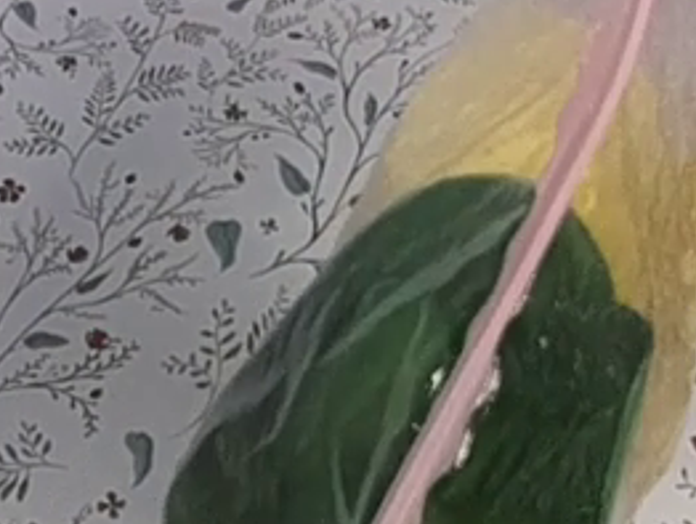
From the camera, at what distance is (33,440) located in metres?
0.403

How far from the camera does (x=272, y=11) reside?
602 millimetres

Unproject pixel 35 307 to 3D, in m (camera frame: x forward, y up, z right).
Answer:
(0.443, -0.022, -0.159)

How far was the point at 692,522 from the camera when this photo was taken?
43.5cm

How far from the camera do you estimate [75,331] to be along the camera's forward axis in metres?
0.440

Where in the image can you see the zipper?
[479, 349]

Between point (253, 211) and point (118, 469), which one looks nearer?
point (118, 469)

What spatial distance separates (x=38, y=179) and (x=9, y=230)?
3.8 cm

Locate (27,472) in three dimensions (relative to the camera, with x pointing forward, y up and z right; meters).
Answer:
(0.393, -0.096, -0.148)

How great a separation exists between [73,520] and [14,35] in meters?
0.329

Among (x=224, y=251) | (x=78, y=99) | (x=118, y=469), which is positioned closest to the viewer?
(x=118, y=469)

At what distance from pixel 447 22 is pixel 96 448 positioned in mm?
387

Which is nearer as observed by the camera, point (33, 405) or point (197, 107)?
point (33, 405)

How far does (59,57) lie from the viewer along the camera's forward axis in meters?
0.548

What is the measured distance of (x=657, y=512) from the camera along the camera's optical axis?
43.5cm

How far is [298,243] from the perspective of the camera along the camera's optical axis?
1.620 feet

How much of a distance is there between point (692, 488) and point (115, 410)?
0.299m

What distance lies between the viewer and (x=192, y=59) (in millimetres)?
564
